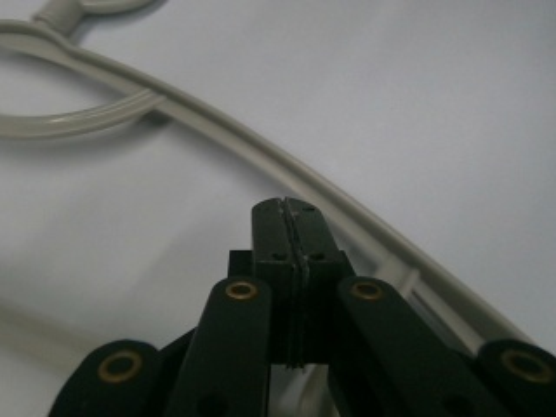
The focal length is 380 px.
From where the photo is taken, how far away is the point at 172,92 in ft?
0.443

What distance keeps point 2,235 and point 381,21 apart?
0.174 meters

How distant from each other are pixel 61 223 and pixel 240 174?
6.5cm

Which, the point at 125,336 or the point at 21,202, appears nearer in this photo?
the point at 125,336

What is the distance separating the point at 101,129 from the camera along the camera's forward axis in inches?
5.41

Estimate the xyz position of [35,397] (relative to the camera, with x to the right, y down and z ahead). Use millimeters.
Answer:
(-59, 46, 87)

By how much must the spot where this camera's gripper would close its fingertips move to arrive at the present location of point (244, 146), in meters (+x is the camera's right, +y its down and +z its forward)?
(-0.011, -0.028, 0.014)

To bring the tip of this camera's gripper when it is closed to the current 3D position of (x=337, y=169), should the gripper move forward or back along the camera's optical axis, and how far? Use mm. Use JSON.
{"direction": "forward", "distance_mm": 27}

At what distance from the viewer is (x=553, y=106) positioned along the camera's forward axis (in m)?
0.157

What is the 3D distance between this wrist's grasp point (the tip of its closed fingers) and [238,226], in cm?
1.2

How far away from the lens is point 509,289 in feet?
0.419

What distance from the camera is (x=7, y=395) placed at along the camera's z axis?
0.096 m

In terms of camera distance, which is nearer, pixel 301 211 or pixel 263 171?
pixel 301 211

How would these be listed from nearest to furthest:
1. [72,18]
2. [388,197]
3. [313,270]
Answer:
[313,270] < [388,197] < [72,18]

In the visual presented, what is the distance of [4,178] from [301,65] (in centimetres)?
12.1

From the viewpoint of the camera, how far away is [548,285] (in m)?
0.129

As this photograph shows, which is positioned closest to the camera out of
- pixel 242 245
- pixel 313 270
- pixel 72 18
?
pixel 313 270

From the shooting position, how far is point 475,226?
13.5cm

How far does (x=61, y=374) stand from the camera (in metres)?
0.089

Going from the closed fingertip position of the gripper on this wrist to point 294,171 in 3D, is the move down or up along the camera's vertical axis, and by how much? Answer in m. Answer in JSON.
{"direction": "up", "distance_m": 0.019}

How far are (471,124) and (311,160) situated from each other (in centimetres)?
6.6

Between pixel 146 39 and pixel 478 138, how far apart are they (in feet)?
0.464

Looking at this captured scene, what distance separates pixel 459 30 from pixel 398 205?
92mm

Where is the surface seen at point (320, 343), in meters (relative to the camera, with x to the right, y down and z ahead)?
(0.009, 0.028, 0.080)

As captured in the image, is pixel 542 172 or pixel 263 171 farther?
pixel 542 172

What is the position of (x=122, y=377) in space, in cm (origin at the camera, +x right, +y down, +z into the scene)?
(-2.3, 2.5, 5.3)

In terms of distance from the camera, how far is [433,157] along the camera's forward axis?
145 mm
